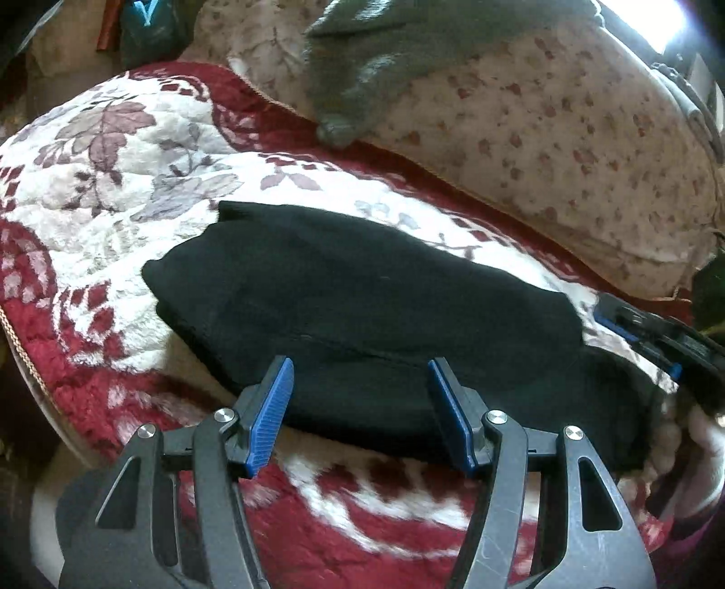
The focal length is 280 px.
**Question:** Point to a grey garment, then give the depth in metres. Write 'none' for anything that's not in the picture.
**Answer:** column 363, row 68, 0.321 meters

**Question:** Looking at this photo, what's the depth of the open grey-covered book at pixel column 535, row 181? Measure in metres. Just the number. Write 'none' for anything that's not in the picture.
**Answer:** none

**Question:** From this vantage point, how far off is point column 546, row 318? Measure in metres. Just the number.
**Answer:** 0.176

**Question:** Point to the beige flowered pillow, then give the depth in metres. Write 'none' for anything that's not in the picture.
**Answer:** column 567, row 150, 0.337 meters

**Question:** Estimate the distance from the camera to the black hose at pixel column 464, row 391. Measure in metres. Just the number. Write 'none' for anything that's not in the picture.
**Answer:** none

